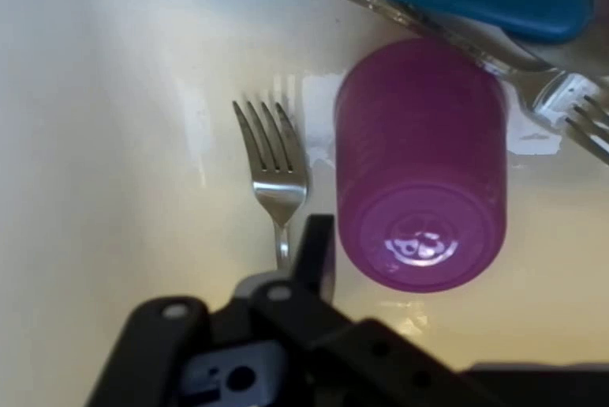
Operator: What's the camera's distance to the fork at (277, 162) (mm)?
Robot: That's 268 millimeters.
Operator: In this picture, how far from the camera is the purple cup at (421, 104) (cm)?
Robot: The purple cup at (421, 104) sits about 20.4 centimeters away.
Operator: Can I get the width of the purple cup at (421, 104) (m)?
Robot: About 0.060 meters across.
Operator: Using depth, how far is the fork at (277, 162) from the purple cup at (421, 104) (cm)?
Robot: Estimated: 9.1 centimeters.
